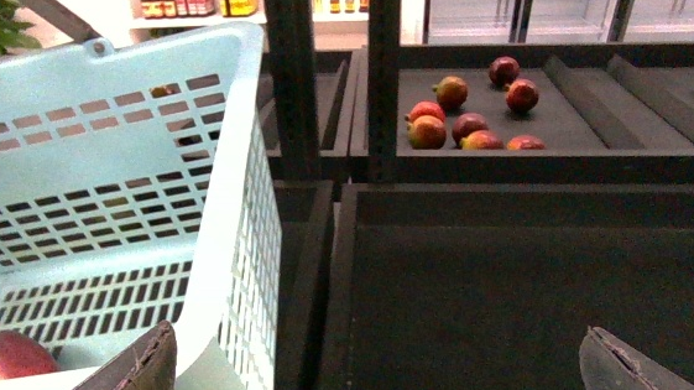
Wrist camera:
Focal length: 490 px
Looking at the image, is the basket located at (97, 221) situated on the gripper's left or right? Format: JSON

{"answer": "left"}

Is the red apple located at (4, 355) positioned to the left or right of the gripper in this frame? Format: JSON

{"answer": "left"}

How far above or below the gripper's pointing line does the red apple located at (4, 355) sit in the in-hand camera in inches? Format: JSON Count up as positive.

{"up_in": -7.4}

Along the tool's pointing axis, how far past the tip is the red apple located at (4, 355) in inches? Format: JSON

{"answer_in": 7.4}

